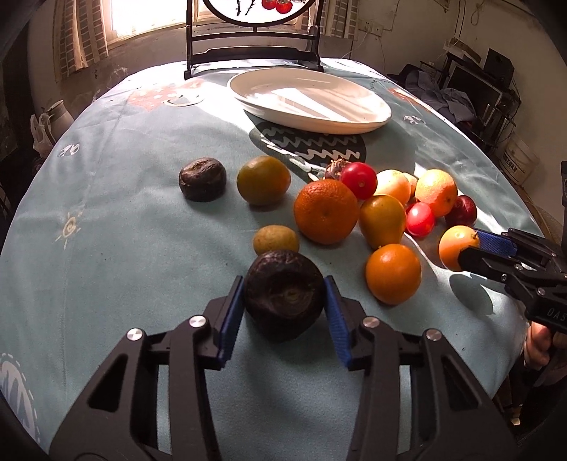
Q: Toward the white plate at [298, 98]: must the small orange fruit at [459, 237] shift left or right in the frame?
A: left
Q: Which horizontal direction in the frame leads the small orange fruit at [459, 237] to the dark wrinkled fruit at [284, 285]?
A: left
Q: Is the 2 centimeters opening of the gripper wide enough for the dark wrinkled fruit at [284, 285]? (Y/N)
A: N
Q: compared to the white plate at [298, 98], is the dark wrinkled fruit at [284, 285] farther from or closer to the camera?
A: closer
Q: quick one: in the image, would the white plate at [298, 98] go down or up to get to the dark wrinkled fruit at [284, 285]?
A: down
